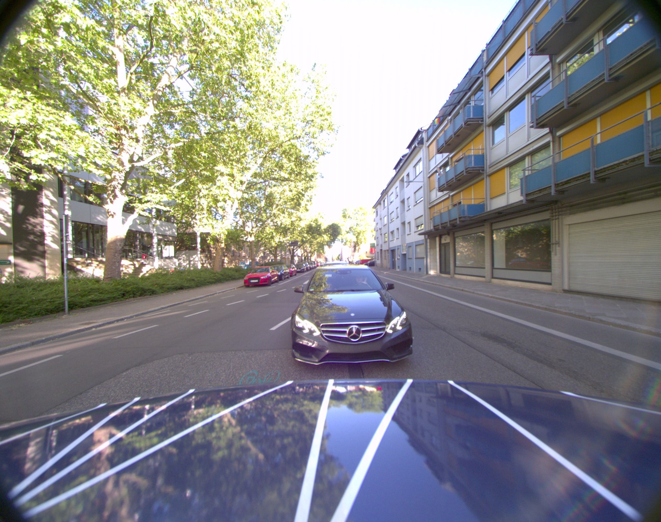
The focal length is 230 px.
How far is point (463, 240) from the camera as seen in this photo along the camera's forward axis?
16760 millimetres

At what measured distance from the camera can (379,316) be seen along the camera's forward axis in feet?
11.1

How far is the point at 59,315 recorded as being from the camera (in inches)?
292

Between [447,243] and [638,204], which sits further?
[447,243]

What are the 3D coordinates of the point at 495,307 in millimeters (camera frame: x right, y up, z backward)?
(5704, -1534, -8107)

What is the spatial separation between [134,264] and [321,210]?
81.3 ft

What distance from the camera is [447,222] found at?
14.8 meters

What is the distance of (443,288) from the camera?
13.5m

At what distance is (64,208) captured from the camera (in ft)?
50.5

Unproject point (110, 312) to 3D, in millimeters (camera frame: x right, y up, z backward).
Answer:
(-8129, -1784, -8541)

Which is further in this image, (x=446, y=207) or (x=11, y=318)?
(x=446, y=207)

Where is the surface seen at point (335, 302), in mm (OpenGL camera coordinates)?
(60, -689, -4112)

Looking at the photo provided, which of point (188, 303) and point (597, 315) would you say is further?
point (188, 303)

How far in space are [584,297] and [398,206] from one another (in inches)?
957

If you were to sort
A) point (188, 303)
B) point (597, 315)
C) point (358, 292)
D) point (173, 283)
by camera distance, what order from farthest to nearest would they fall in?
point (173, 283)
point (188, 303)
point (597, 315)
point (358, 292)

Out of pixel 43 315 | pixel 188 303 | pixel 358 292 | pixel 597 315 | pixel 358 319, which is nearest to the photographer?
pixel 358 319

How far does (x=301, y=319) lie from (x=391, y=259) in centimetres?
3404

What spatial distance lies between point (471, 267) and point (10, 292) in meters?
21.6

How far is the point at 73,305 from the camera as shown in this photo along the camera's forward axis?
304 inches

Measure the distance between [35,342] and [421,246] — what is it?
24222mm

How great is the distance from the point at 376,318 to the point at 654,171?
7502 mm

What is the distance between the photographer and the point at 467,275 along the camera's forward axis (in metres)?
15.4

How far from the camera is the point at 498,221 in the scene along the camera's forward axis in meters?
12.2
